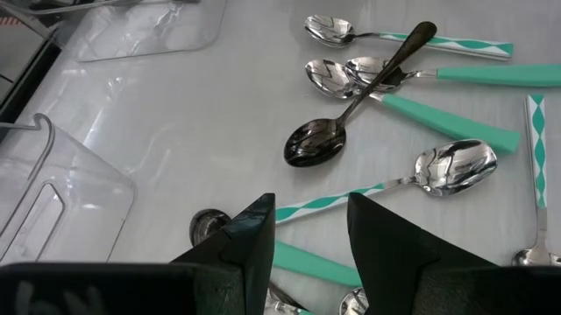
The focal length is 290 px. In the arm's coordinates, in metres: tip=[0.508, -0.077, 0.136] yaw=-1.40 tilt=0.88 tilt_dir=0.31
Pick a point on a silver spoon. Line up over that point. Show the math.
Silver spoon: pixel (314, 144)
Going straight down, the gripper lands at: (324, 262)
Error right in the image ≈ -0.001 m
Error up in the image ≈ 0.095 m
Image right, in the arm's axes = (cos(yaw), sin(yaw)) = (cos(-1.40), sin(-1.40)) = (0.170, -0.985)
Image up, in the arm's axes = (-sin(yaw), cos(yaw)) = (0.985, 0.170)
Move = error right × image right + error up × image up = -0.001 × (0.170, -0.985) + 0.095 × (0.985, 0.170) = (0.093, 0.017) m
New position = tip + move = (0.508, -0.077) + (0.093, 0.017) = (0.601, -0.060) m
Length of the move = √(0.093² + 0.017²) = 0.095 m
Lined up before the move (within 0.02 m)? 0.095 ≥ 0.02, so no
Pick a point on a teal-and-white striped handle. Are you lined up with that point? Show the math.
Teal-and-white striped handle: pixel (535, 100)
Going straight down, the gripper lands at: (324, 262)
Error right in the image ≈ 0.184 m
Error up in the image ≈ 0.120 m
Image right, in the arm's axes = (cos(yaw), sin(yaw)) = (cos(-1.40), sin(-1.40)) = (0.170, -0.985)
Image up, in the arm's axes = (-sin(yaw), cos(yaw)) = (0.985, 0.170)
Move = error right × image right + error up × image up = 0.184 × (0.170, -0.985) + 0.120 × (0.985, 0.170) = (0.149, -0.161) m
New position = tip + move = (0.508, -0.077) + (0.149, -0.161) = (0.657, -0.238) m
Length of the move = √(0.149² + (-0.161)²) = 0.219 m
Lined up (within 0.02 m)? 0.219 ≥ 0.02, so no
